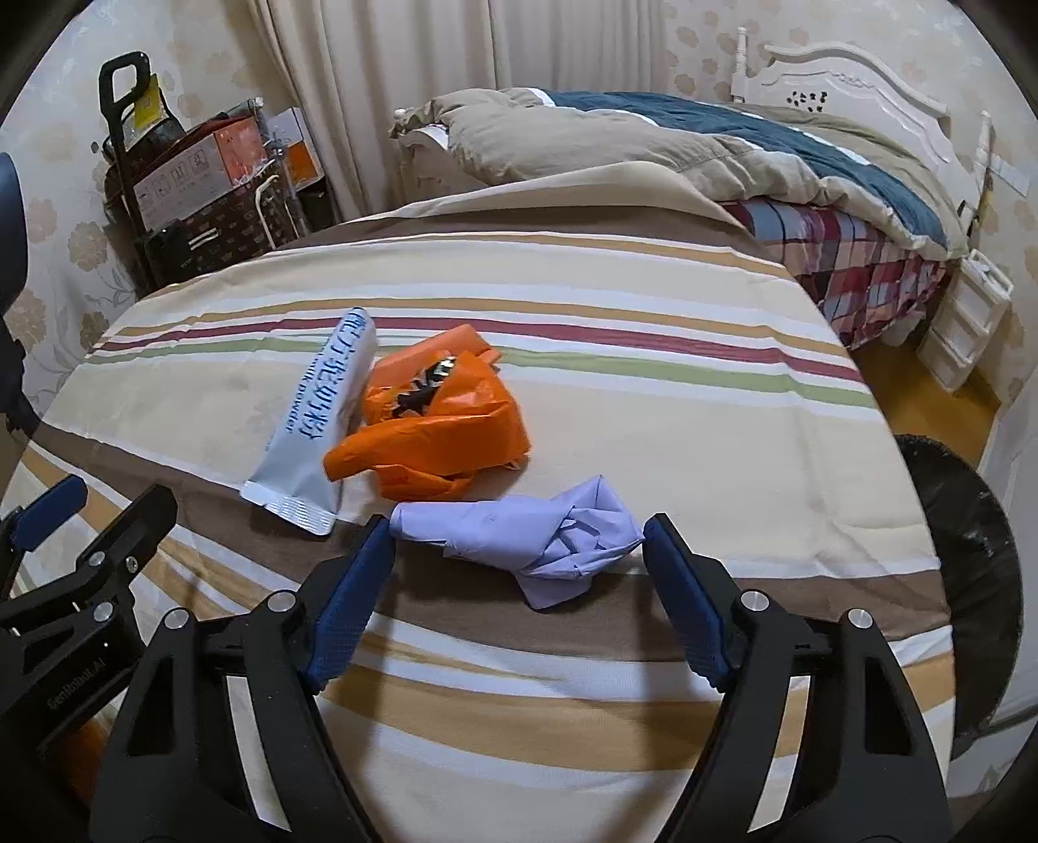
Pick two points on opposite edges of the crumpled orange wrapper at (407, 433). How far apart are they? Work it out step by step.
True span: about 6.6 cm
Endpoints: (324, 470), (508, 389)
Span in pixels = sqrt((508 - 324)^2 + (470 - 389)^2) = 201 px
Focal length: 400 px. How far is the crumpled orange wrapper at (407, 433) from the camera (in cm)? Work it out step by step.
Depth = focal length * true span / span in pixels = 400 * 6.6 / 201 = 13.1 cm
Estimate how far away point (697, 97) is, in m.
1.69
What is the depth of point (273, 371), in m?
0.20
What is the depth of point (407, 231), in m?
0.30
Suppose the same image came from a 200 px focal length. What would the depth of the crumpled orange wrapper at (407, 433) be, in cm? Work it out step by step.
Depth = focal length * true span / span in pixels = 200 * 6.6 / 201 = 6.6 cm
